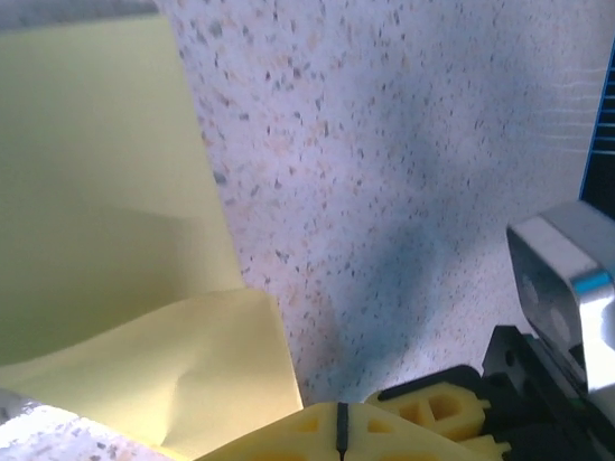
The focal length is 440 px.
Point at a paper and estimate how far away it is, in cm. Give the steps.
Location: (102, 223)
Endpoints: (91, 24), (145, 441)
Size in pixels = √((145 - 91)² + (441 - 24)²) = 420 px
True size ≈ 9.5 cm
Distance from the camera = focal length × true size / size in pixels = 440 × 9.5 / 420 = 10.0 cm
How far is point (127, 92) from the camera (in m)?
0.090
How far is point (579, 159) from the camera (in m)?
0.510
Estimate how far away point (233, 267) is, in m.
0.123
